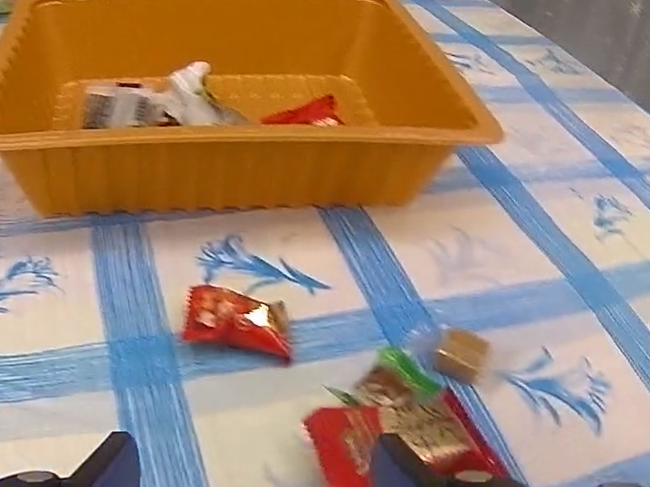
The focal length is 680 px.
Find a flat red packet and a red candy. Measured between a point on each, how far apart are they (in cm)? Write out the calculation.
Flat red packet: pixel (339, 466), depth ≈ 22.8 cm
Red candy: pixel (237, 323), depth ≈ 27.7 cm
Offset in the image plane ≈ 6.0 cm
Depth offset = 27.7 - 22.8 = 4.9 cm
Distance = sqrt(offset in the image plane^2 + depth offset^2) = sqrt(6.0^2 + 4.9^2) = 7.7 cm
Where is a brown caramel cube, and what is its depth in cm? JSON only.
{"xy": [462, 355], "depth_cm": 27.8}
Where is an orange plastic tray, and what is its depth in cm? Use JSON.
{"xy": [231, 167], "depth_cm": 33.3}
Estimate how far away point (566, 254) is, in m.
0.354
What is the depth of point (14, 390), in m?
0.261
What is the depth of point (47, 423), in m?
0.251
